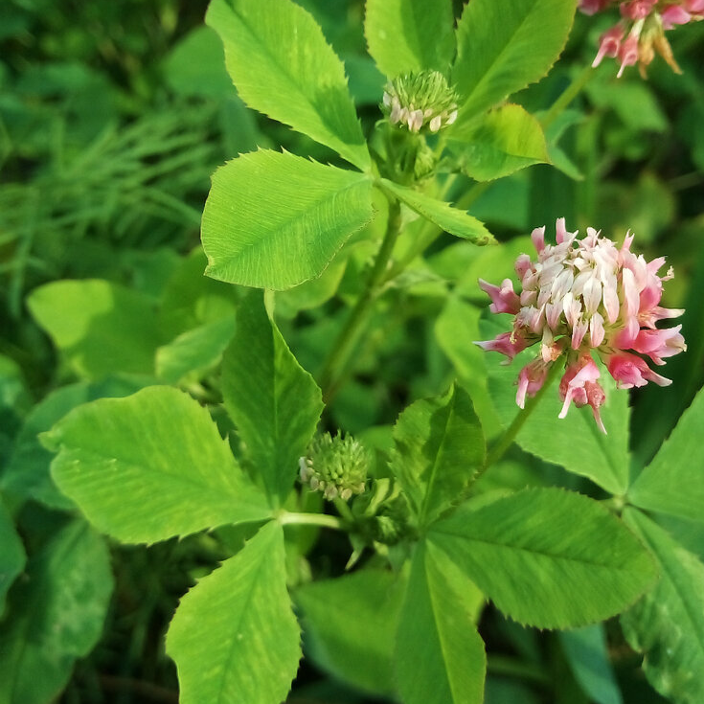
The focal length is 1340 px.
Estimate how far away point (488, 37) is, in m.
0.166
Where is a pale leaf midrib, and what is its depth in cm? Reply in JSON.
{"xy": [294, 223], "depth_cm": 14.4}
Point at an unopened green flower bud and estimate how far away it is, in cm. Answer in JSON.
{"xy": [420, 102], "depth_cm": 14.8}
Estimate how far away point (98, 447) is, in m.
0.151
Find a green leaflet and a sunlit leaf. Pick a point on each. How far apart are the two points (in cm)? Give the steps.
Green leaflet: at (149, 466), depth ≈ 15.4 cm
Sunlit leaf: at (280, 218), depth ≈ 14.4 cm
Offset in the image plane ≈ 3.3 cm
Depth offset = 15.4 - 14.4 = 1.0 cm
Total distance = √(offset in the image plane² + depth offset²) = √(3.3² + 1.0²) = 3.4 cm
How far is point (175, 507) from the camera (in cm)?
15.2
